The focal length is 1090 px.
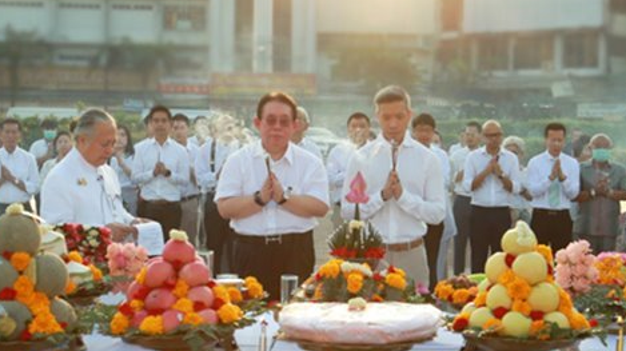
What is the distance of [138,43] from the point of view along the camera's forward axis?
5851 centimetres

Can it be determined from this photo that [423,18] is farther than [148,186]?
Yes

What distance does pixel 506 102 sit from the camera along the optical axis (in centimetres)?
5590

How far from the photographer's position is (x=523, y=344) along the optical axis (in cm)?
298

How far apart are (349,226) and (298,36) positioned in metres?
58.8

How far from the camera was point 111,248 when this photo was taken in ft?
13.9

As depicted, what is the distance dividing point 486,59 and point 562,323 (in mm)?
60926

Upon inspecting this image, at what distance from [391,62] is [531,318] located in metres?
57.1

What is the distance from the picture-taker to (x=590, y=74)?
56949 millimetres

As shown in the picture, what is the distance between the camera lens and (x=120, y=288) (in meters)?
4.14

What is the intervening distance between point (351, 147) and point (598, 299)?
20.8ft

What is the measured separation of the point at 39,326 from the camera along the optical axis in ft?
9.49

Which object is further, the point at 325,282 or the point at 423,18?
the point at 423,18

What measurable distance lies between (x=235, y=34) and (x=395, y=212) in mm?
55832

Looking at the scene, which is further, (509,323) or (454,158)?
(454,158)

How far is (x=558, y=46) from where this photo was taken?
59.5 metres

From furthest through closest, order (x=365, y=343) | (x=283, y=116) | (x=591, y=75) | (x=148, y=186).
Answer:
(x=591, y=75) → (x=148, y=186) → (x=283, y=116) → (x=365, y=343)

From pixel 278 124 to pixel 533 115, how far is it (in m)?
32.1

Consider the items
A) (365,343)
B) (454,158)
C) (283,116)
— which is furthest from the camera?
(454,158)

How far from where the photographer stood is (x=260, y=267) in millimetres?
5306

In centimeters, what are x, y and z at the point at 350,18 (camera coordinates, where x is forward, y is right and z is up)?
(6438, 221, 933)

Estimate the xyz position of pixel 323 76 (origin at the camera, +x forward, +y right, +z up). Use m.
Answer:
(63.05, 0.62, 5.73)

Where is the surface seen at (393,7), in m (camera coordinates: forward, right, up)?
(64.14, 4.73, 9.93)
